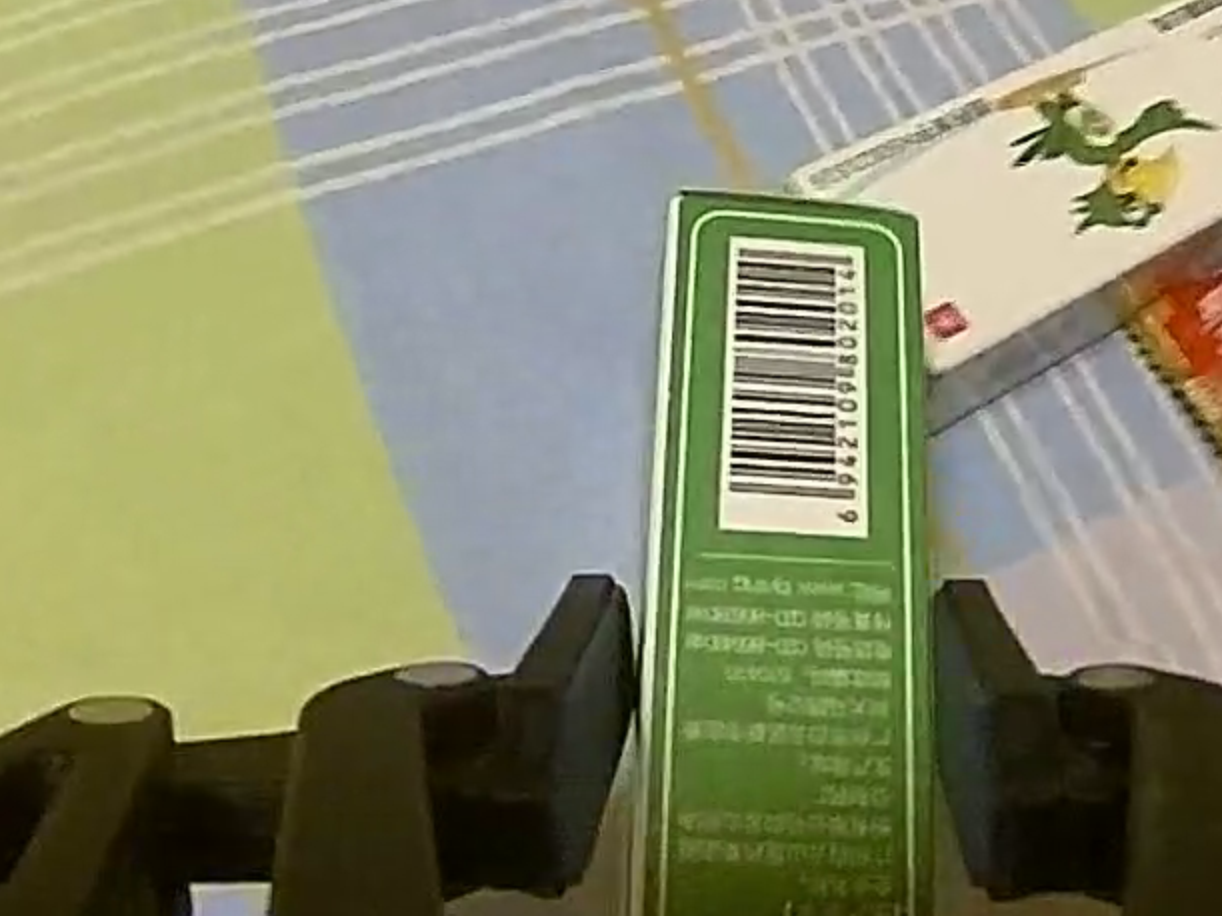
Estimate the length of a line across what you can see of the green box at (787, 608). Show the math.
Physical size ≈ 2.7 cm
Endpoints: (646, 603), (922, 613)
Size in the image = √((922 − 646)² + (613 − 603)²) = 276 px
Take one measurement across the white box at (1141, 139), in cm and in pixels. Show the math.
Physical size ≈ 4.1 cm
Endpoints: (1085, 40), (1207, 256)
Size in the image = √((1207 − 1085)² + (256 − 40)²) = 248 px
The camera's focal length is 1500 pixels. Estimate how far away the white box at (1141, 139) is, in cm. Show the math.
Distance = focal length × physical size / size in the image = 1500 × 4.1 / 248 = 24.8 cm
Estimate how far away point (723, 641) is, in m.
0.142
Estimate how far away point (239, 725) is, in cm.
19.3
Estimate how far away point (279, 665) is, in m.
0.199
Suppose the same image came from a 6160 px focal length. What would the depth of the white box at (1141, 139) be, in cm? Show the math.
Distance = focal length × physical size / size in the image = 6160 × 4.1 / 248 = 101.8 cm
